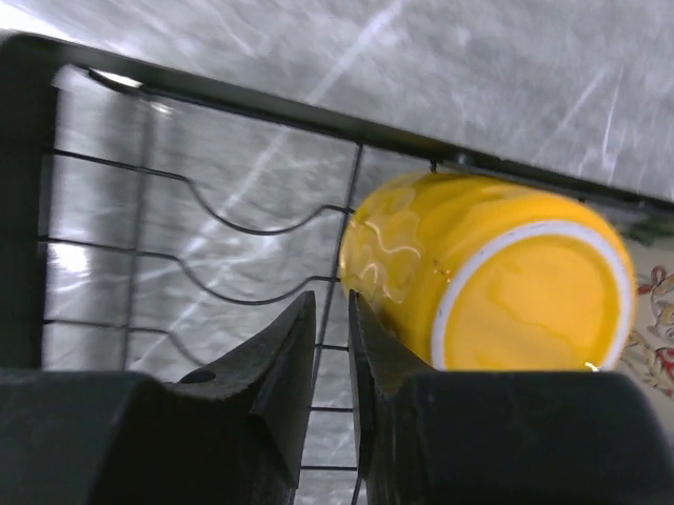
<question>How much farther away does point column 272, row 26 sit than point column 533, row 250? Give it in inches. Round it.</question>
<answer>3</answer>
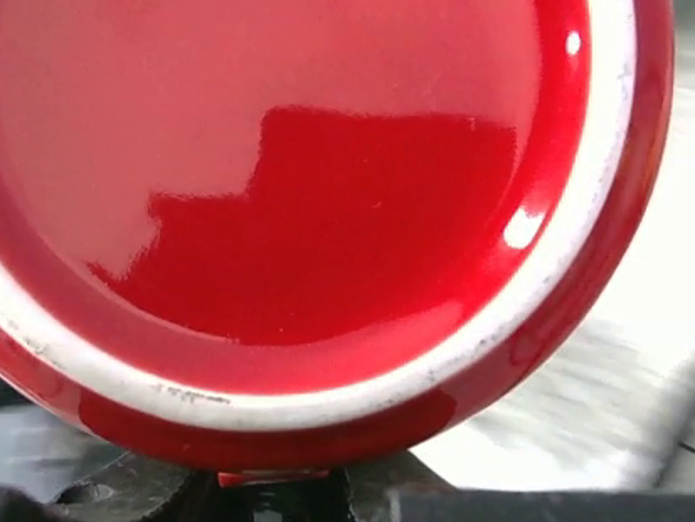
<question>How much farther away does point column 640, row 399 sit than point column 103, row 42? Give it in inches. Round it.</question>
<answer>10</answer>
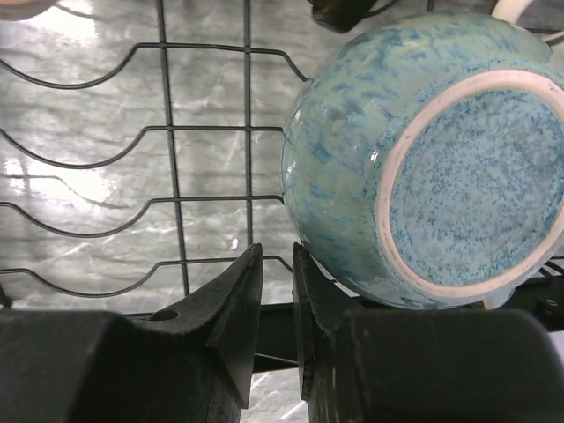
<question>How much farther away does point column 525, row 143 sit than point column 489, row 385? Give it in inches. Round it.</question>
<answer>3</answer>
